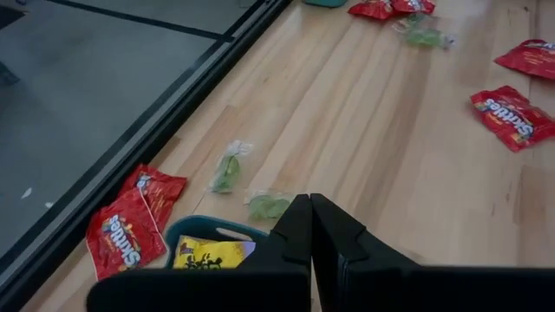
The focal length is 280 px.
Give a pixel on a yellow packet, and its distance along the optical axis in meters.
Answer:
[212, 254], 0.215 meters

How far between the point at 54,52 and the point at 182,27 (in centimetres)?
101.7

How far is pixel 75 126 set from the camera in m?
1.64

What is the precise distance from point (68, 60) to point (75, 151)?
3.191 ft

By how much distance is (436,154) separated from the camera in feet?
1.01

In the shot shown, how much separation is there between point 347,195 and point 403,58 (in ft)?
0.78

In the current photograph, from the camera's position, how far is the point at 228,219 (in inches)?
11.55

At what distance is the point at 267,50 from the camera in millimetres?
451

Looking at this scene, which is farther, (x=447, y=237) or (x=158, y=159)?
(x=158, y=159)

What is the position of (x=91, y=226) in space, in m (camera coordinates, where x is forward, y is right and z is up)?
(0.294, -0.198, -0.072)

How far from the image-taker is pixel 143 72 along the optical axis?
6.106 ft

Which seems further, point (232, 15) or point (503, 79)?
point (232, 15)

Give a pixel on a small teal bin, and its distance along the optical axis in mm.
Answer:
(195, 230), 234 mm

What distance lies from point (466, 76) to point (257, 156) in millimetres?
296

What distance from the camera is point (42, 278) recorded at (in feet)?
0.90

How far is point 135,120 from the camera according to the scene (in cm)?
160.8

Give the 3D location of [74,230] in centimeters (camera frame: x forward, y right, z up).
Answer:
(28.7, -21.2, -7.4)

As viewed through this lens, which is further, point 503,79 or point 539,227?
point 503,79

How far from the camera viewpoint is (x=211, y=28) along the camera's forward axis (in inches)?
81.48
